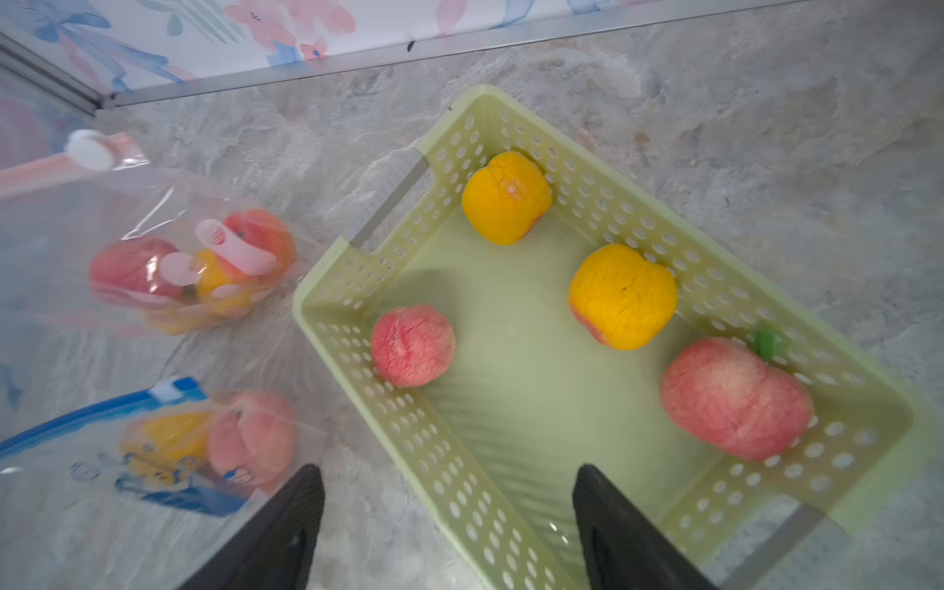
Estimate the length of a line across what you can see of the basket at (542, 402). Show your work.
Physical size ≈ 22.3 cm
Endpoints: (471, 562), (712, 240)
Apparent size = √((712 - 471)² + (562 - 240)²) = 402 px
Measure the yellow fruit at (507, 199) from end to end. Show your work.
Physical size ≈ 5.9 cm
Endpoints: (478, 170), (534, 225)
Apparent size = √((534 - 478)² + (225 - 170)²) = 78 px
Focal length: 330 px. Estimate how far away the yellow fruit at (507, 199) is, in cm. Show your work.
Depth = focal length × physical size / apparent size = 330 × 5.9 / 78 = 25.0 cm
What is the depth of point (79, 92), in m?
0.52
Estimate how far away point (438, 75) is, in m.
0.36
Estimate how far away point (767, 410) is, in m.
0.19
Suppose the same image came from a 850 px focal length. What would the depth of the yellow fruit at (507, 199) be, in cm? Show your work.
Depth = focal length × physical size / apparent size = 850 × 5.9 / 78 = 64.3 cm
